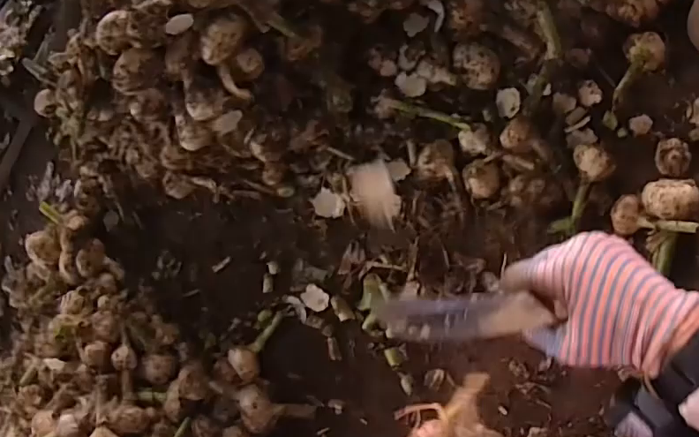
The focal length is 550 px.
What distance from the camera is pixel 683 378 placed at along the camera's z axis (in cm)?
25.5

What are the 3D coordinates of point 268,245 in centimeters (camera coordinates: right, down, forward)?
(-10.8, 3.2, 72.2)

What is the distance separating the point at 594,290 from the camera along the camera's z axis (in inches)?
11.57

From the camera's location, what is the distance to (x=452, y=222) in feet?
2.015

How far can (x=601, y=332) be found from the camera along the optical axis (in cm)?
29.0

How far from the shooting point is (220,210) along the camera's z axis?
755 mm

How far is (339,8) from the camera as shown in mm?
581

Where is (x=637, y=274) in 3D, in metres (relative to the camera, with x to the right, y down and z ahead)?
(0.173, 0.030, 0.294)

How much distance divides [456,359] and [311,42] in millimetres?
398

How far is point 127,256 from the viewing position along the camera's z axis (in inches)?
32.20

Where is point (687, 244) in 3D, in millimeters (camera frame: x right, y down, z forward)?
(343, 14, 483)

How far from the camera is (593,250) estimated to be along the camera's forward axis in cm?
30.4

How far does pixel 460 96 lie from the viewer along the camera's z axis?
0.620 m
